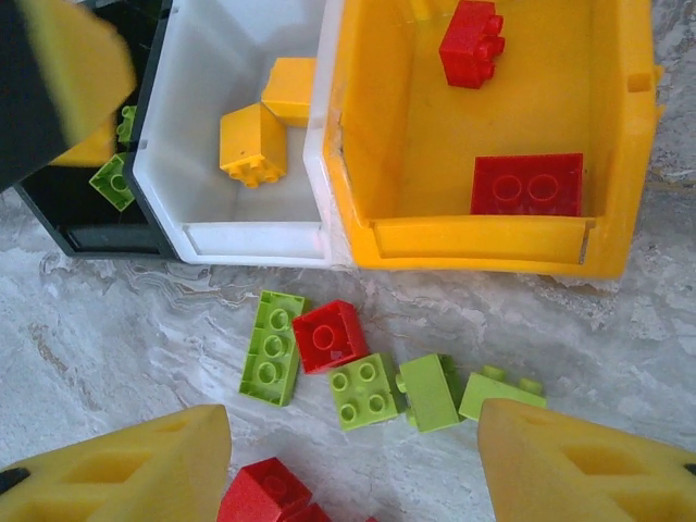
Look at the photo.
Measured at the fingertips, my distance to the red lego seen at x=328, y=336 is 0.138 metres.
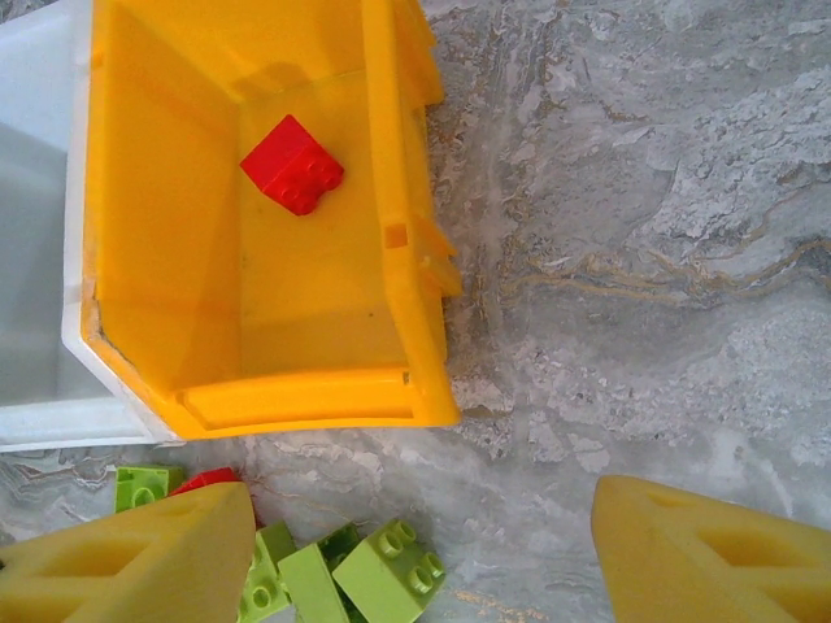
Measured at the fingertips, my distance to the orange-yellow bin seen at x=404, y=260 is 0.071 metres.
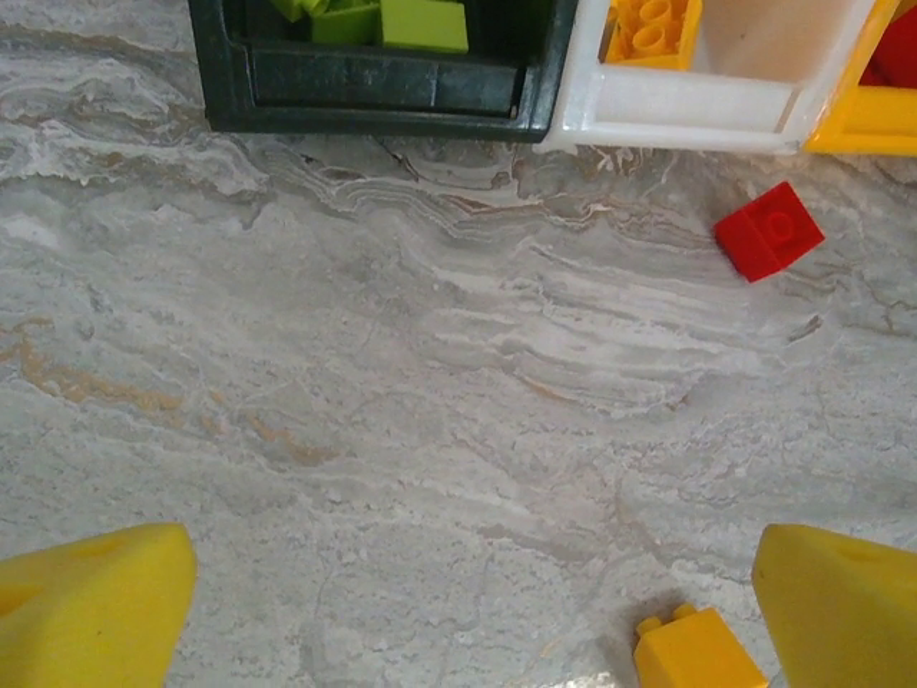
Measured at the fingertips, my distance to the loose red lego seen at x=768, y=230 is 0.216 metres.
